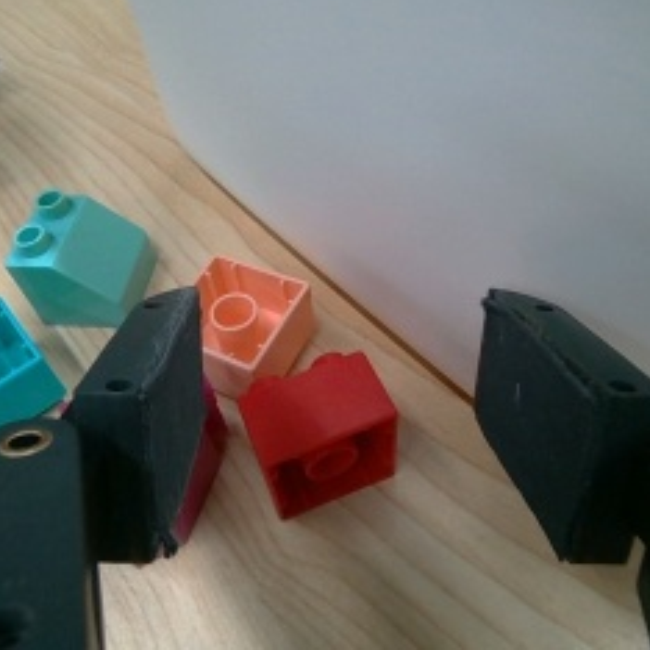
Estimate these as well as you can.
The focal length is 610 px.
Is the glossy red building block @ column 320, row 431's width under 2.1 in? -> Yes
